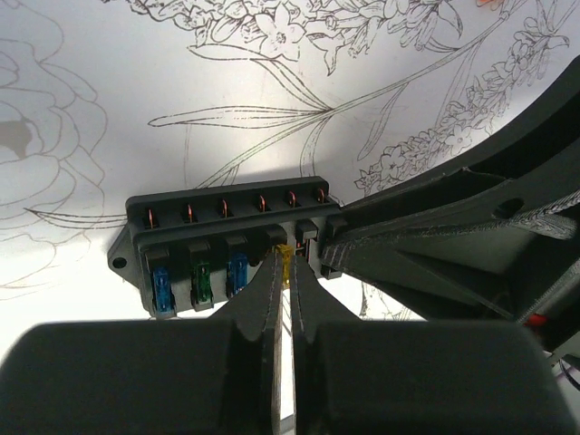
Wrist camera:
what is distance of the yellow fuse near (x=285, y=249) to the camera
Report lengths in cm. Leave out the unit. 15.1
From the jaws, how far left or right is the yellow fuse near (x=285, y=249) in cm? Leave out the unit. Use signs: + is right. +0.4
